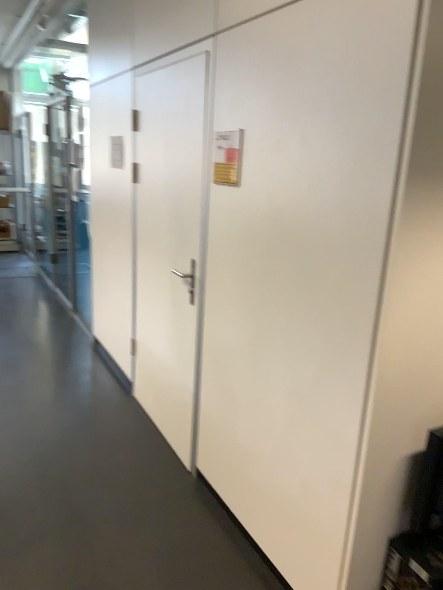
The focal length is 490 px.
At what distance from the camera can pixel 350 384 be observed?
148cm

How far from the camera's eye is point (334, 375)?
1.53 m

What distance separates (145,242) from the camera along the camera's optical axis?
302 centimetres

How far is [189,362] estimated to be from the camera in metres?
2.50

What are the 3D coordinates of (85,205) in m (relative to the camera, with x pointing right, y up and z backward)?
(-1.03, 0.64, -3.77)

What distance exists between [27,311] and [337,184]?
4237 mm

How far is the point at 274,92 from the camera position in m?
1.72

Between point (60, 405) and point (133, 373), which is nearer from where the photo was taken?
point (60, 405)

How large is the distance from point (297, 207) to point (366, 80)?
1.47 feet

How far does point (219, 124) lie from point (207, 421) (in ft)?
4.50

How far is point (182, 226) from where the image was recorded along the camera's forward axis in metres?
2.48

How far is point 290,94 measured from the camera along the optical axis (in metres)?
1.63

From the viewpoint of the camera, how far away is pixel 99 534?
2121mm

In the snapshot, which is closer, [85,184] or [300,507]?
[300,507]

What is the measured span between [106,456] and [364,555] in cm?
148

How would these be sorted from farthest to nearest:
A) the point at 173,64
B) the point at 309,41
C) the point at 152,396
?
1. the point at 152,396
2. the point at 173,64
3. the point at 309,41

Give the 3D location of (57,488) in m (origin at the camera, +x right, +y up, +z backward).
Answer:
(-0.79, -0.97, -2.40)

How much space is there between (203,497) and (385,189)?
1758 mm

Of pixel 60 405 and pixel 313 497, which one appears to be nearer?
pixel 313 497

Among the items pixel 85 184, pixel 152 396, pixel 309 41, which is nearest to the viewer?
pixel 309 41

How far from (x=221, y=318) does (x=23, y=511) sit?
1.26 m

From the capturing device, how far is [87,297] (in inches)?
161

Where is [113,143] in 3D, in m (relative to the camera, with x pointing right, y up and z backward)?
(-0.80, 1.09, -3.68)
